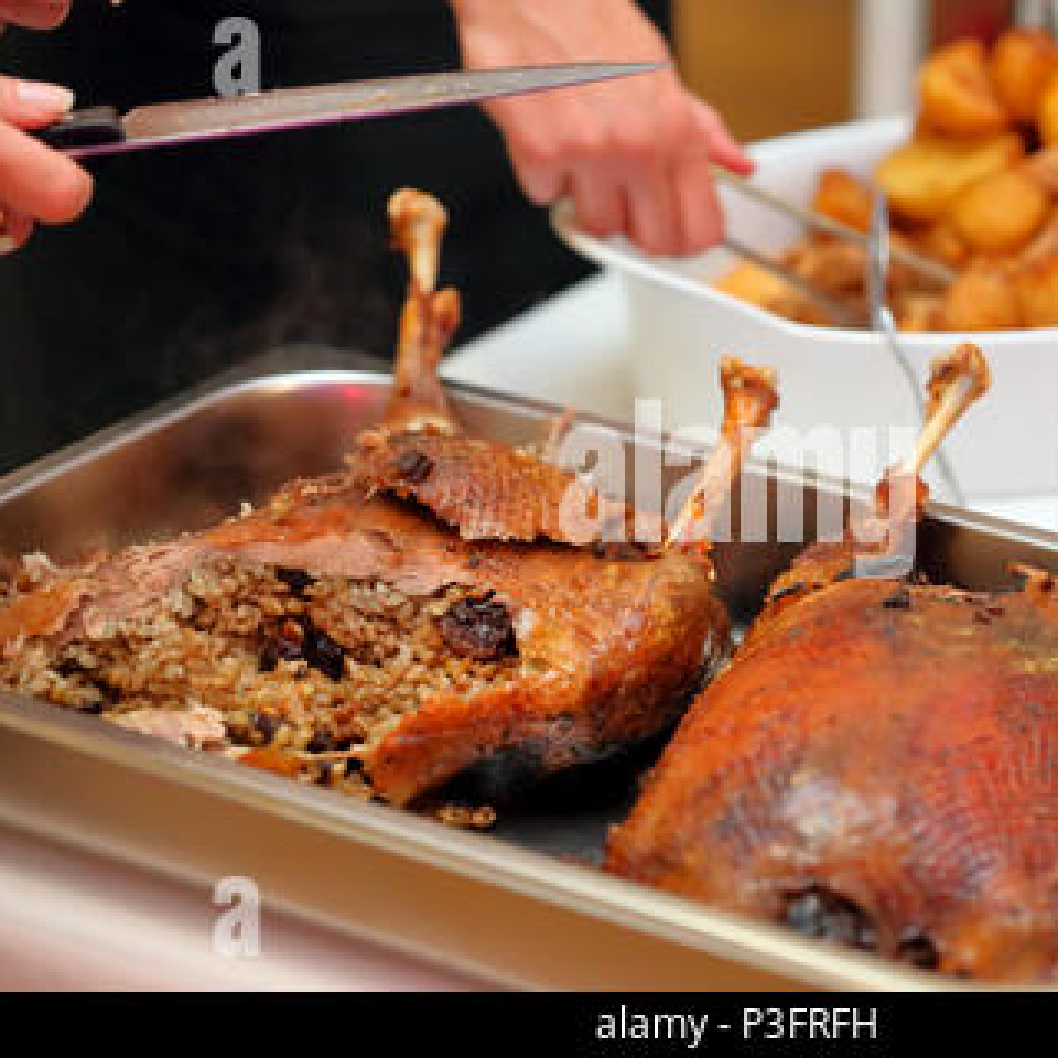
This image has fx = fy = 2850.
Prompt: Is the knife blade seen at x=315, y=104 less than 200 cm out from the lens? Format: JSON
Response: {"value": true}

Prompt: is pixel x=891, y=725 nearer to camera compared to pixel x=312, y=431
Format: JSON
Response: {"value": true}

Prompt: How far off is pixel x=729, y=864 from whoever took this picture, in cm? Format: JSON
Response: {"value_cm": 79.2}

